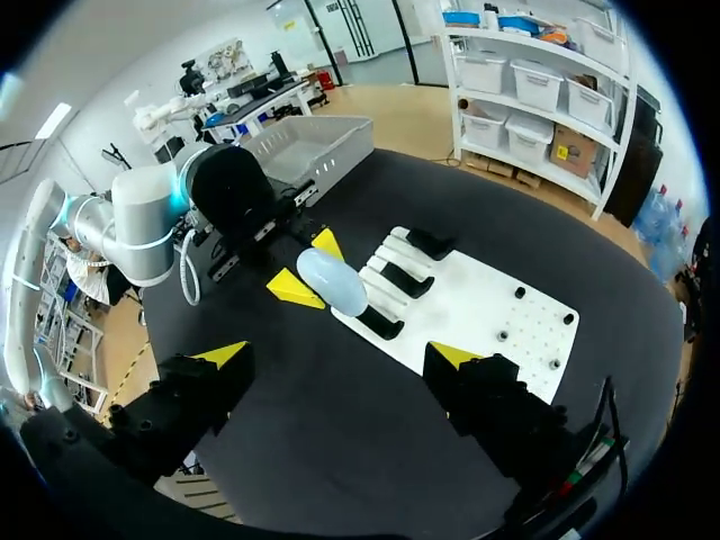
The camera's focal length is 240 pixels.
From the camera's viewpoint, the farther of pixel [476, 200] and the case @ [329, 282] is pixel [476, 200].
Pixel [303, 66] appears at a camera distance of 350.6 centimetres.
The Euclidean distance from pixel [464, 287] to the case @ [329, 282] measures 19.4 centimetres.
